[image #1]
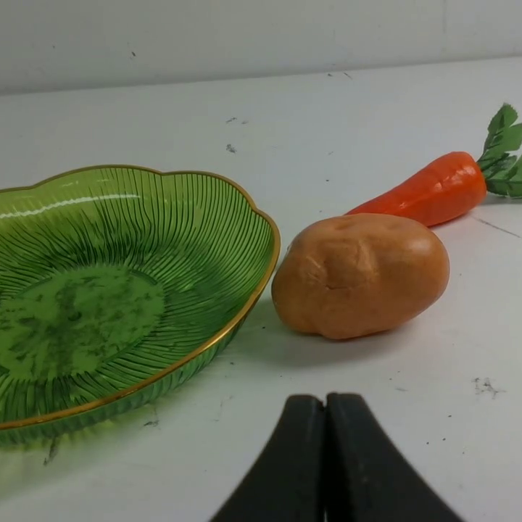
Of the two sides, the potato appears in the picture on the right.
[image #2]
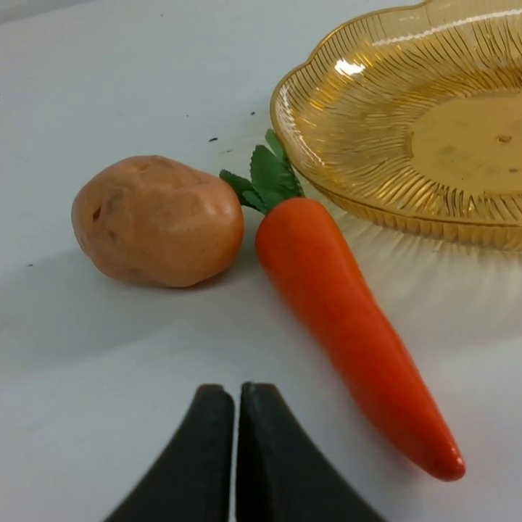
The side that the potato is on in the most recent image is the left.
